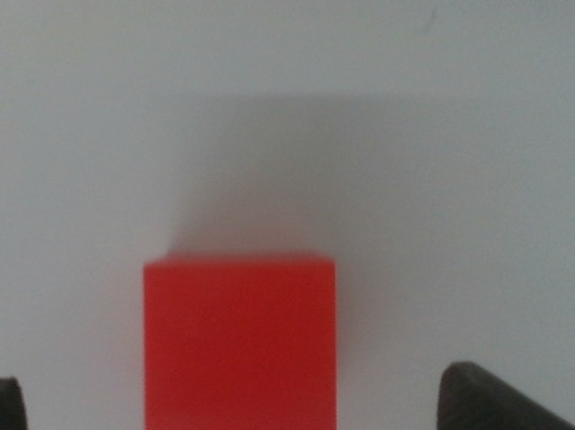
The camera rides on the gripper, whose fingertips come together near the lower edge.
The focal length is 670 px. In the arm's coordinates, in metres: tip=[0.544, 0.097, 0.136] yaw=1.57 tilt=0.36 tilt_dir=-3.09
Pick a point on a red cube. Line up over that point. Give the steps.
Red cube: at (240, 357)
Spot straight below the gripper: (238, 372)
Offset right in the image: about 0.001 m
Offset up in the image: about 0.004 m
Image right, in the arm's axes = (cos(yaw), sin(yaw)) = (cos(1.57), sin(1.57)) = (0.001, 1.000)
Image up, in the arm's axes = (-sin(yaw), cos(yaw)) = (-1.000, 0.001)
Move = offset right * image right + offset up * image up = 0.001 * (0.001, 1.000) + 0.004 * (-1.000, 0.001) = (-0.004, 0.001) m
Target = tip + move = (0.544, 0.097) + (-0.004, 0.001) = (0.540, 0.098) m
Distance to move = sqrt((-0.004)^2 + 0.001^2) = 0.004 m
Lined up already (within 0.02 m)? 0.004 < 0.02, so yes
